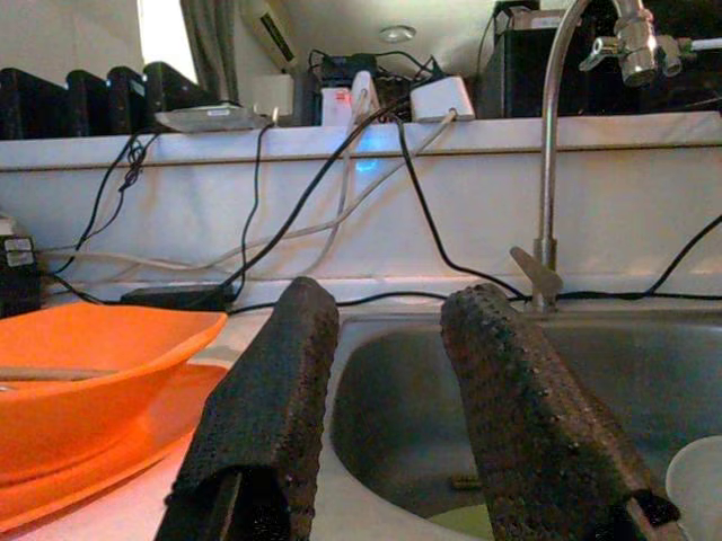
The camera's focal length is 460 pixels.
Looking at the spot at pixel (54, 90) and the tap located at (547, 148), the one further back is the spot at pixel (54, 90).
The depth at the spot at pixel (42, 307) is 59.4 cm.
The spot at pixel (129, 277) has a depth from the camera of 62.0 cm.
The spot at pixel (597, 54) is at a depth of 35.4 cm.
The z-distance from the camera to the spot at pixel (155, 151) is 58.8 cm.
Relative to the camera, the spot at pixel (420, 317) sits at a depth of 52.8 cm.
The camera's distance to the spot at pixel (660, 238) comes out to 57.9 cm.
